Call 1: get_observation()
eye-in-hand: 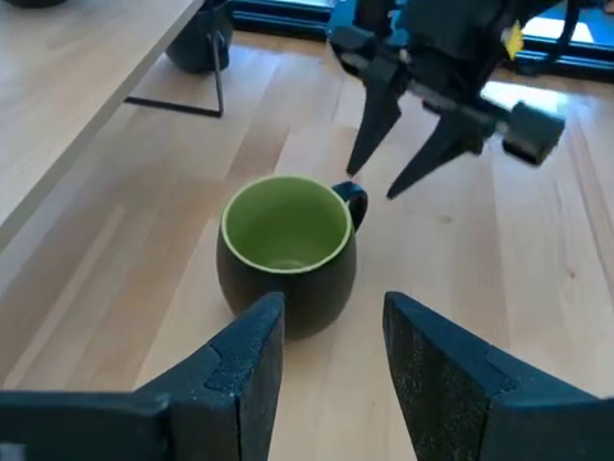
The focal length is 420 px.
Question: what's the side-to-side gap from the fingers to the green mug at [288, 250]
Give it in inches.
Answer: left by 0.6

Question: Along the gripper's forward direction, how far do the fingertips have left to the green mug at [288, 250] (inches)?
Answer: 8.1

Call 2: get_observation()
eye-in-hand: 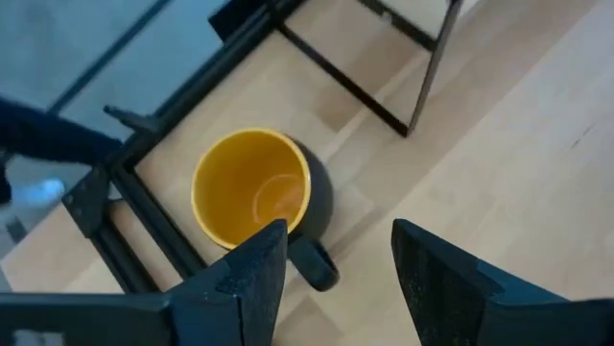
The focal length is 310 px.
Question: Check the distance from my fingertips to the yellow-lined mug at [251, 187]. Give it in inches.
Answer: 7.6

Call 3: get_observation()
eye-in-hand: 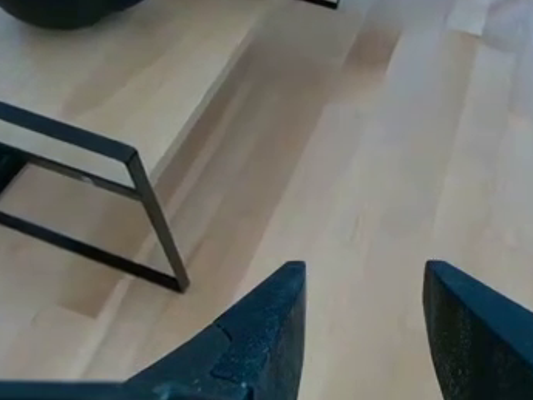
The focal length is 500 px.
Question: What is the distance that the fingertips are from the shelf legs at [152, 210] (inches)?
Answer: 8.9

